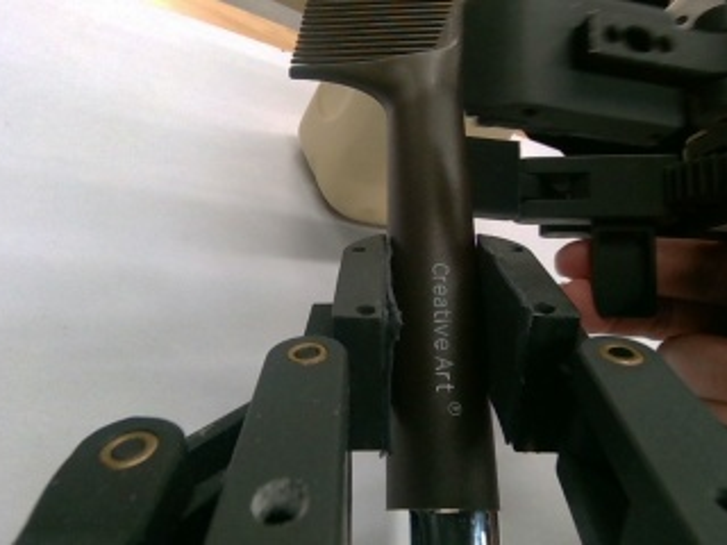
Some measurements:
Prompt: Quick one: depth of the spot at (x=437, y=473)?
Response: 7.8 centimeters.

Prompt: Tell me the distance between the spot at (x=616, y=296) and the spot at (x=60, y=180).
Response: 20.9 centimeters.

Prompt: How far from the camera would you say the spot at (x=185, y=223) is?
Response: 21.5 centimeters.

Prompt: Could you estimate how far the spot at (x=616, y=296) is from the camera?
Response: 15.7 centimeters.

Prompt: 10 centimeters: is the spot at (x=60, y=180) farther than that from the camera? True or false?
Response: True.

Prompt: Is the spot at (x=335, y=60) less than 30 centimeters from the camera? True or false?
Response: True.

